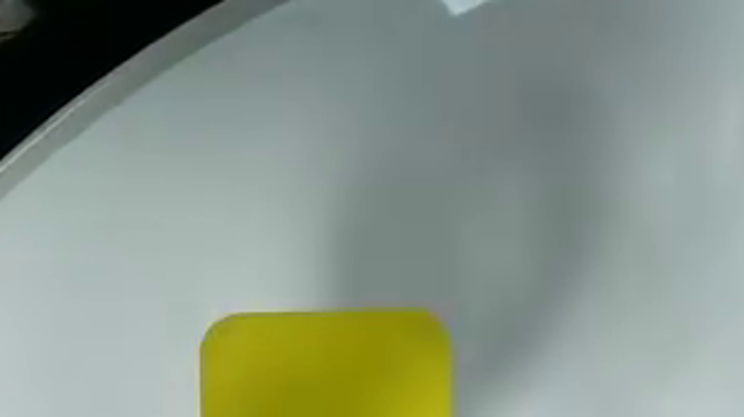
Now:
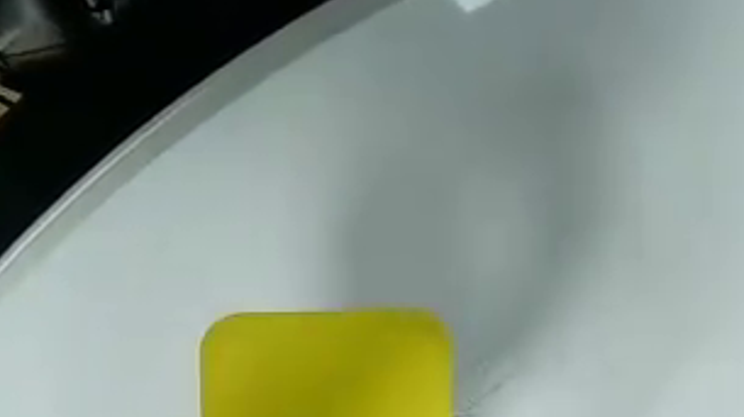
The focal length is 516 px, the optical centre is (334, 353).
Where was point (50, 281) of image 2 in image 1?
out of view
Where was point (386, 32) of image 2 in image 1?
[287, 26]
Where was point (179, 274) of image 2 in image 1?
[70, 266]
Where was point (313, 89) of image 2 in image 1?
[208, 84]
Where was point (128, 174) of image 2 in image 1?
[33, 167]
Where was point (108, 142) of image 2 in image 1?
[20, 136]
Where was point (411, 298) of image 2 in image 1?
[286, 298]
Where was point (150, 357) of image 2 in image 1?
[42, 346]
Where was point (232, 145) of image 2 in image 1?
[127, 140]
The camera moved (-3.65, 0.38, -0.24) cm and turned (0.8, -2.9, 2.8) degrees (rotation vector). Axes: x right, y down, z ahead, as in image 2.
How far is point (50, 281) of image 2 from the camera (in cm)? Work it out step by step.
Same point in image 1: out of view, so can't triangulate
Depth by eye ≈ 19.6 cm
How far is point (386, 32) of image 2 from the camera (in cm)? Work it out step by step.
Same point in image 1: (287, 26)
Lens distortion: too large to triangulate
Depth by eye ≈ 17.7 cm
